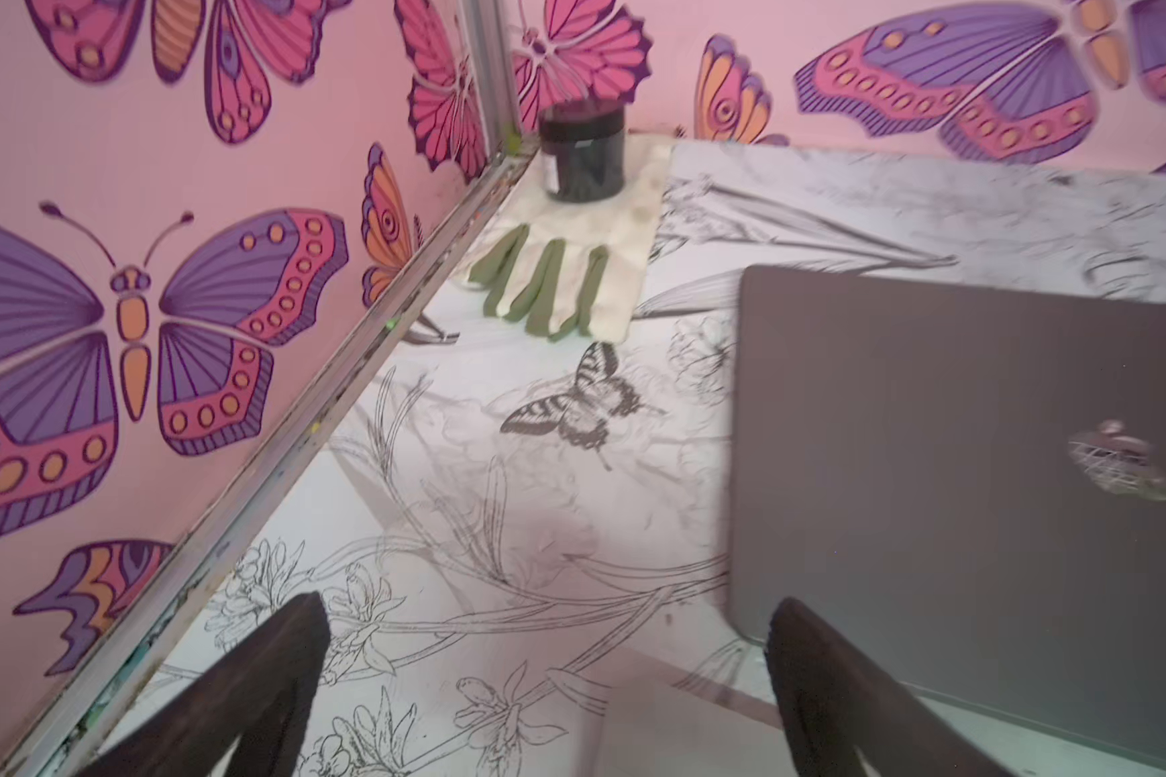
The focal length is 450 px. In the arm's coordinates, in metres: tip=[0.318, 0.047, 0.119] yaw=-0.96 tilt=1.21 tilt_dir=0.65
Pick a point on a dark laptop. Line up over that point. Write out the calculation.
Dark laptop: at (969, 494)
Spot straight below the gripper: (575, 704)
Gap right in the image ≈ 0.172 m
Gap up in the image ≈ 0.065 m
Image right, in the arm's axes = (cos(yaw), sin(yaw)) = (cos(-0.96), sin(-0.96)) = (0.574, -0.819)
Image up, in the arm's axes = (-sin(yaw), cos(yaw)) = (0.819, 0.574)
Move = gap right × image right + gap up × image up = 0.172 × (0.574, -0.819) + 0.065 × (0.819, 0.574) = (0.152, -0.104) m
Target = tip + move = (0.318, 0.047) + (0.152, -0.104) = (0.470, -0.057) m
Length of the move = √(0.152² + (-0.104)²) = 0.184 m
Lined up to begin with (within 0.02 m)? 0.184 ≥ 0.02, so no
